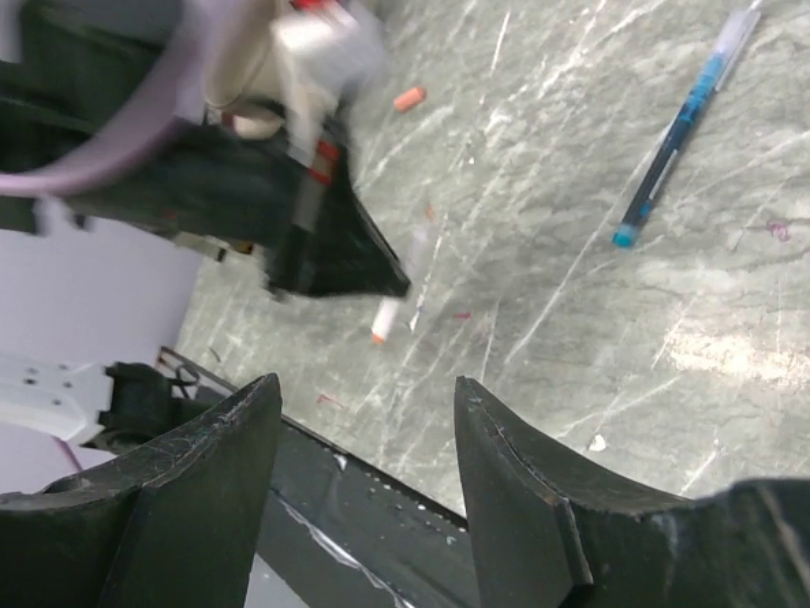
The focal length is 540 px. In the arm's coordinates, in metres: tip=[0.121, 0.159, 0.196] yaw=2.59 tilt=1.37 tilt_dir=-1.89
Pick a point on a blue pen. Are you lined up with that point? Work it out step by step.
Blue pen: at (742, 23)
Spot straight below the gripper: (661, 461)
Error right in the image ~ 0.086 m
Error up in the image ~ 0.230 m
Image right, in the arm's axes = (cos(yaw), sin(yaw)) = (cos(2.59), sin(2.59)) = (-0.852, 0.524)
Image up, in the arm's axes = (-sin(yaw), cos(yaw)) = (-0.524, -0.852)
Move = error right * image right + error up * image up = 0.086 * (-0.852, 0.524) + 0.230 * (-0.524, -0.852) = (-0.194, -0.151) m
Target = tip + move = (0.121, 0.159) + (-0.194, -0.151) = (-0.073, 0.008) m
Distance to move = sqrt((-0.194)**2 + (-0.151)**2) = 0.246 m
Lined up (within 0.02 m)? 0.246 >= 0.02, so no
